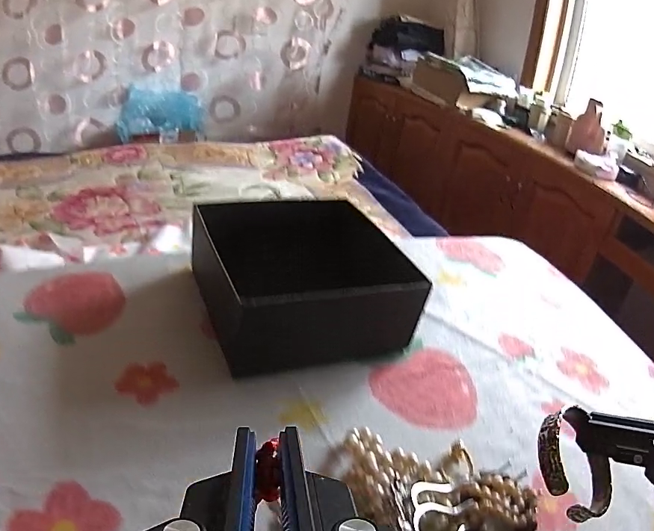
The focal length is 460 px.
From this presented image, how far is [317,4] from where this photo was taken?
1.960 metres

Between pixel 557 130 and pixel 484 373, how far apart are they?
1689 mm

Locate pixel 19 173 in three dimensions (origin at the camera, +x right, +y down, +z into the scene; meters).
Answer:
(-0.869, -0.297, 1.094)

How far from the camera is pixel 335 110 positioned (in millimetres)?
2334

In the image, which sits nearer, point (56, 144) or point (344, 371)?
point (344, 371)

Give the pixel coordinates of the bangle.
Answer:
[554, 464]

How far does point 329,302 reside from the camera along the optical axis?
0.257 meters

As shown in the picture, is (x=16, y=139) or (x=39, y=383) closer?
(x=39, y=383)

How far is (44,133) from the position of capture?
5.616 feet

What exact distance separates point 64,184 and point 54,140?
2.927 feet

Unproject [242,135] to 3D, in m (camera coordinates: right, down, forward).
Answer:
(-0.396, -0.642, 2.161)

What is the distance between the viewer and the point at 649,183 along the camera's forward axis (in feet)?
4.417

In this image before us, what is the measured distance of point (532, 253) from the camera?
52.2 cm

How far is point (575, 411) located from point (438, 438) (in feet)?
0.278

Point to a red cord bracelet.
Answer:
(267,467)

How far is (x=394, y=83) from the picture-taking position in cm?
211.6

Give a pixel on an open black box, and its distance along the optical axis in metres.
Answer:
(314,298), 0.251 metres

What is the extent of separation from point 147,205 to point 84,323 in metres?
0.857

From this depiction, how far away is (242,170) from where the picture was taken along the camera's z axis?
1.334m

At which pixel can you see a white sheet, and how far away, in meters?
[90,417], 0.215 meters

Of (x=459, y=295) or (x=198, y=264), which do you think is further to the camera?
(x=459, y=295)
